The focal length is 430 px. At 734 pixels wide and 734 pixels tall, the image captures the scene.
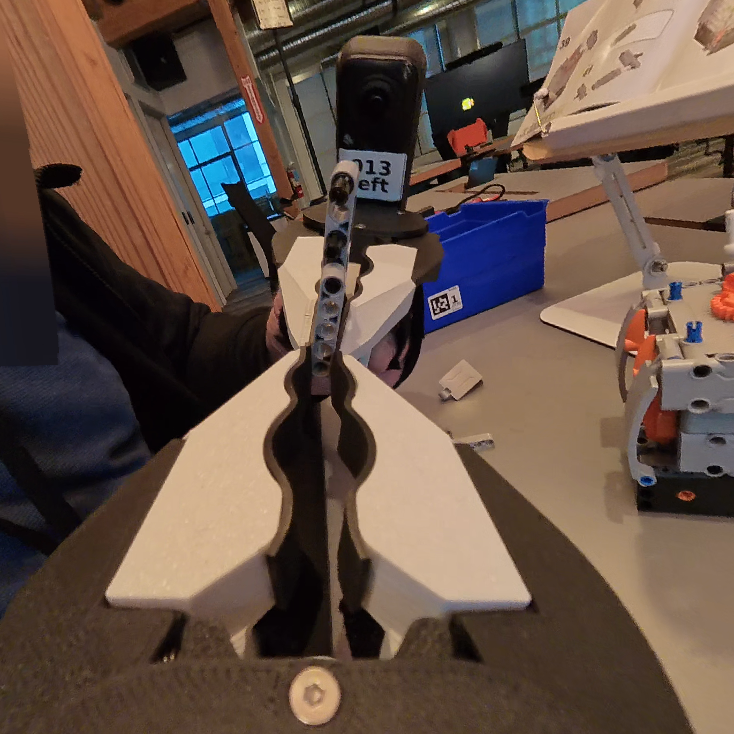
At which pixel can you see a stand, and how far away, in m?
[696,112], 0.307 m

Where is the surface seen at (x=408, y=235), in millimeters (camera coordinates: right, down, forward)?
(20, -70, 246)

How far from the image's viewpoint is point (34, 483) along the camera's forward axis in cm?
22.7

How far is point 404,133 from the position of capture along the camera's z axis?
0.25 metres

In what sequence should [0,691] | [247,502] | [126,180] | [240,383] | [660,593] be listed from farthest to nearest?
[126,180], [240,383], [660,593], [247,502], [0,691]

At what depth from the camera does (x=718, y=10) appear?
0.32 meters

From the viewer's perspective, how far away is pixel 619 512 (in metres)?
0.25

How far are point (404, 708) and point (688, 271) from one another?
55.7 cm

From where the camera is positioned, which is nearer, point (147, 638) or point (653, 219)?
point (147, 638)

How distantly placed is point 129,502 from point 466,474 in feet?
0.21

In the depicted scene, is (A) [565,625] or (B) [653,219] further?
(B) [653,219]

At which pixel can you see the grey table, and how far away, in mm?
(717, 656), 174 mm

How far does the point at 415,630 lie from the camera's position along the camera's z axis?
58mm

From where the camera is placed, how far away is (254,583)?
6.5cm

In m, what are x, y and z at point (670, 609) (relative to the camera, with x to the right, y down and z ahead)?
(0.128, 0.105, 0.194)

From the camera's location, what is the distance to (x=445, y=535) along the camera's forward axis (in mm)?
73

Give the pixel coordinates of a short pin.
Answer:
(345, 179)

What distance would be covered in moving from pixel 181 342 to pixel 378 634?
33.3 centimetres

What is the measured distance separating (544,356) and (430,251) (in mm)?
233

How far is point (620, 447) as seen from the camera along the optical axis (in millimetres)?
290
